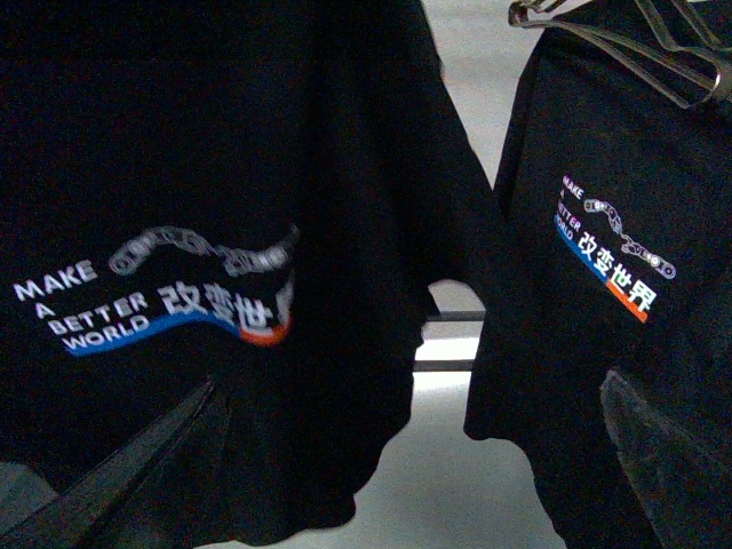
- Please tell me the depth of point (619, 439) as seen from the camera.
- Relative to the camera, point (619, 439) sits at a depth of 9 cm.
- Which is closer to where the photo was taken from, point (420, 103) or point (89, 485)?
- Of point (420, 103) and point (89, 485), nearest the camera position is point (89, 485).
- Let me check the distance from point (556, 198) to point (571, 222).
- Going straight from point (556, 198) to point (571, 222) covers 6 cm.
- Which is at a greater distance from the camera, point (571, 222) or point (501, 162)?
- As for point (571, 222) and point (501, 162), the farther away is point (501, 162).
- depth check: point (556, 198) vs point (611, 270), which is farther
- Checking point (556, 198) against point (611, 270), the farther from the camera turns out to be point (556, 198).
- Can you estimate how far point (611, 270) is from point (501, 162)?
- Straight-line distance, point (501, 162) to point (611, 270): 32 cm.
- How far do you reckon point (619, 439) is from point (420, 103)?
- The vector from point (619, 439) to point (420, 103) has a length of 19 cm.
